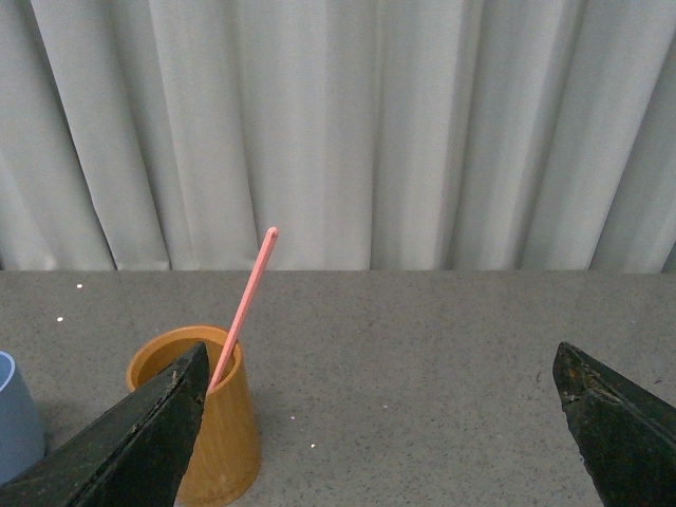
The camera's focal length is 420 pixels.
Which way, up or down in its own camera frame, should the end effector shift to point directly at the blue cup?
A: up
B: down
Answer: B: down
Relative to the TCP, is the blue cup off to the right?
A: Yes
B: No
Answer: B: No
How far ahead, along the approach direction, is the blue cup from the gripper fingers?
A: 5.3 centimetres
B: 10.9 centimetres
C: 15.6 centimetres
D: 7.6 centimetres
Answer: C: 15.6 centimetres
